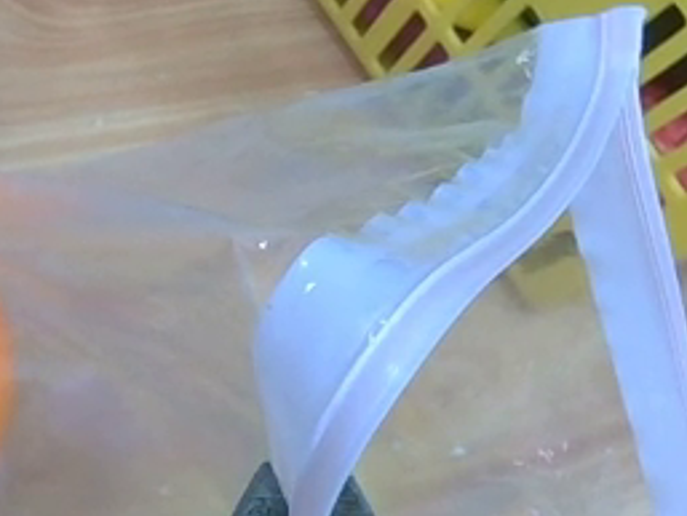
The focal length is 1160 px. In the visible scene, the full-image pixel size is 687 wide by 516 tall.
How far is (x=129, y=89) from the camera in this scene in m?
0.449

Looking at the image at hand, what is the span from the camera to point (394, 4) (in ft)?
1.480

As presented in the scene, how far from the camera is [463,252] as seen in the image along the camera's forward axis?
14.1cm

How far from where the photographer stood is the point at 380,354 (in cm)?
12.7

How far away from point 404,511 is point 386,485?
1.2 cm

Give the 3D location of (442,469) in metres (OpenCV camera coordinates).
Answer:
(0.038, 0.081, 0.439)

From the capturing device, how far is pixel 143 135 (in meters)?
0.443

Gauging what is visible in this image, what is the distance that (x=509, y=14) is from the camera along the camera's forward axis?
402 millimetres

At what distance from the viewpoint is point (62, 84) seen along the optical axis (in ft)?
1.437

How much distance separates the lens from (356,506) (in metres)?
0.126

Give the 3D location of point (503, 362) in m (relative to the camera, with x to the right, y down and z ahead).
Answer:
(0.065, 0.043, 0.472)

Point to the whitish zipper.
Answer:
(648, 319)
